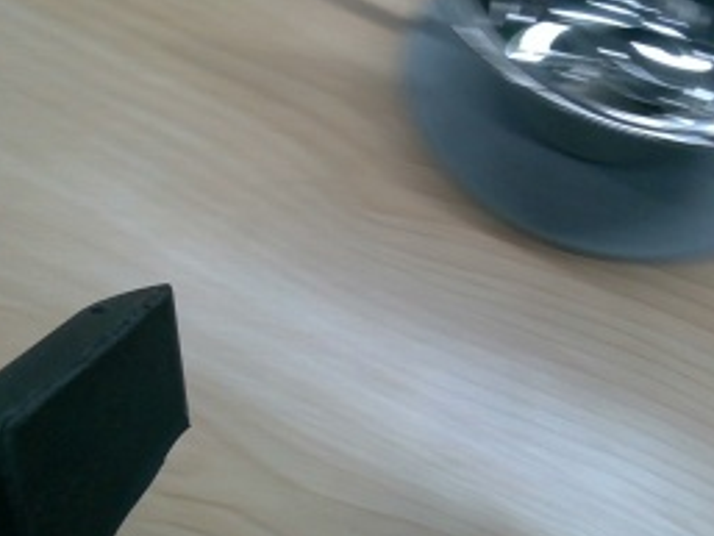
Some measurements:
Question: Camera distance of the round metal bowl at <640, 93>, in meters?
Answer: 0.213 m.

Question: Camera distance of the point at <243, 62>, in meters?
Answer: 0.236 m.

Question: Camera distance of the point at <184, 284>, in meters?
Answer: 0.189 m.

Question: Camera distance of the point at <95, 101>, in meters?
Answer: 0.225 m.

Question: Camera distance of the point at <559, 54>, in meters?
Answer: 0.220 m.

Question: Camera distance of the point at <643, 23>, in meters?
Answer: 0.218 m.

